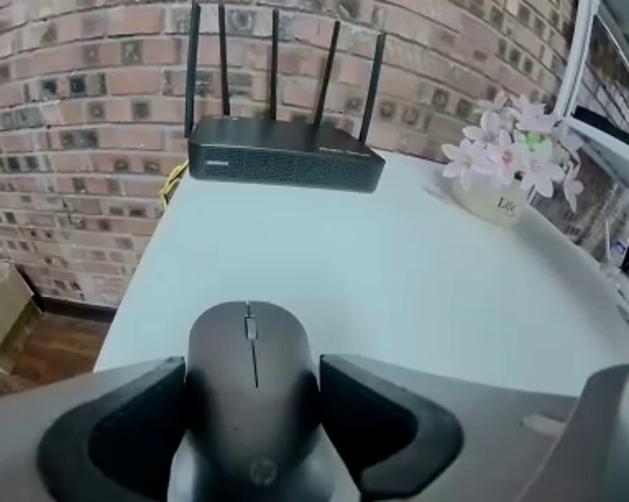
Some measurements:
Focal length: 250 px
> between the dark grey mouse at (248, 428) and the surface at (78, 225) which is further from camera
It's the surface at (78, 225).
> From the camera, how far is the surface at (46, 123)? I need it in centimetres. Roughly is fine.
31 cm.
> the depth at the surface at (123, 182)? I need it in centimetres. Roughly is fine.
I'd estimate 46 cm.
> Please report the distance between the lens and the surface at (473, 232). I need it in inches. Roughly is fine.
Approximately 13 in.
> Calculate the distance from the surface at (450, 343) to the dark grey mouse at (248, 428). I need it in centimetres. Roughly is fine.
The distance is about 15 cm.
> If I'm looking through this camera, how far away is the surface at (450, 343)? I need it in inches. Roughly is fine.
7 in.
